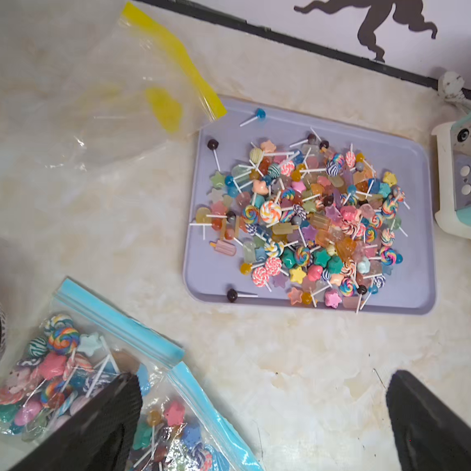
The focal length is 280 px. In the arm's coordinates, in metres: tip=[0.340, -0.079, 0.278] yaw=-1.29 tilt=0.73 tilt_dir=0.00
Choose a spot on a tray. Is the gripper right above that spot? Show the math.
Tray: at (418, 236)
Where the gripper would land: (210, 328)
Error right in the picture ≈ 0.320 m
Error up in the picture ≈ 0.123 m
Picture right, in the arm's axes = (cos(yaw), sin(yaw)) = (cos(-1.29), sin(-1.29)) = (0.277, -0.961)
Picture up, in the arm's axes = (-sin(yaw), cos(yaw)) = (0.961, 0.277)
Move = error right × picture right + error up × picture up = 0.320 × (0.277, -0.961) + 0.123 × (0.961, 0.277) = (0.207, -0.273) m
New position = tip + move = (0.340, -0.079) + (0.207, -0.273) = (0.547, -0.352) m
Length of the move = √(0.207² + (-0.273)²) = 0.343 m
Lined up (within 0.02 m)? 0.343 ≥ 0.02, so no
